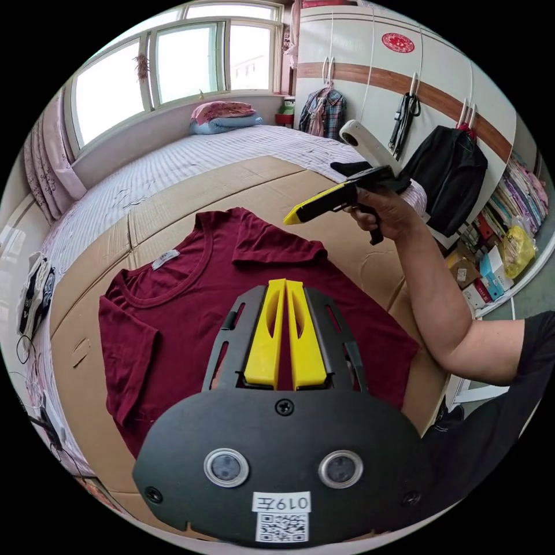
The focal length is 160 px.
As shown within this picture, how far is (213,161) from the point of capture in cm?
116.0

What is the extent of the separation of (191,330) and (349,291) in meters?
0.487

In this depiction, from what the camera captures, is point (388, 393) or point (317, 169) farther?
point (317, 169)

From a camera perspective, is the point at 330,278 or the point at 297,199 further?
the point at 297,199

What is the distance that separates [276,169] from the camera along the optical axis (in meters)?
0.954

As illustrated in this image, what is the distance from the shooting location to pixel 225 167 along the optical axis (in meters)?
0.967

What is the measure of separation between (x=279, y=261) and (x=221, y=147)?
6.127 ft

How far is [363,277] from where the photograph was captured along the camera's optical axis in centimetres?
53.2

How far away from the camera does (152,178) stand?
42.17 inches

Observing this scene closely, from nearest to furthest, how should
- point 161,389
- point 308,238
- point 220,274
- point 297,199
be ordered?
1. point 161,389
2. point 220,274
3. point 308,238
4. point 297,199

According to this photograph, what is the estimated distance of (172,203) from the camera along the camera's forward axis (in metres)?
0.730

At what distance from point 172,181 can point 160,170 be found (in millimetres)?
569

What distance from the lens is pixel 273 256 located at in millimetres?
531

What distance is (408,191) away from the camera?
3.343 feet

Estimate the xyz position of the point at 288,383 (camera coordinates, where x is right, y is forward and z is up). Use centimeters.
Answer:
(1.7, 34.1, -23.5)

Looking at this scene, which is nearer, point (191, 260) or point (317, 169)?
point (191, 260)

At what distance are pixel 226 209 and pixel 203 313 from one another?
0.504 meters

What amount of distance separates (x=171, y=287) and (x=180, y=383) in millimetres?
291

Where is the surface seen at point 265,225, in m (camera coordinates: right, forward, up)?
(-0.056, 0.571, 0.205)

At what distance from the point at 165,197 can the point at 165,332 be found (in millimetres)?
856

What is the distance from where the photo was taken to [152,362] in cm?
33.6

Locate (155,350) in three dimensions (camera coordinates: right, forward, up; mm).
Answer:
(-354, 355, -192)

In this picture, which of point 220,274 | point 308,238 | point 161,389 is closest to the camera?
point 161,389
